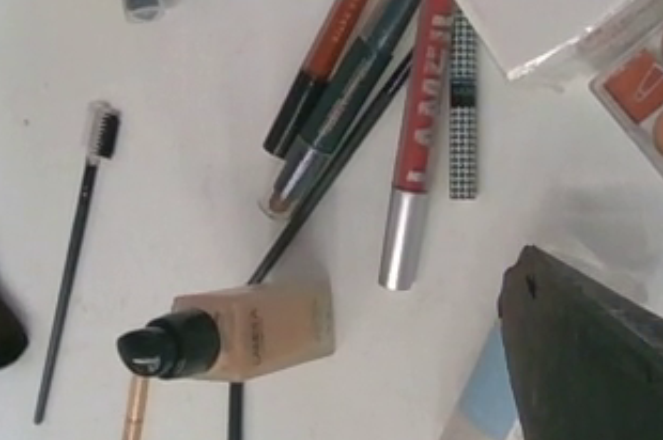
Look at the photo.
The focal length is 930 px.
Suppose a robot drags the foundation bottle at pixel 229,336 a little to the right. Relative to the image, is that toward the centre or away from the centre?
Toward the centre.
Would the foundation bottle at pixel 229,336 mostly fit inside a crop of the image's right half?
No.
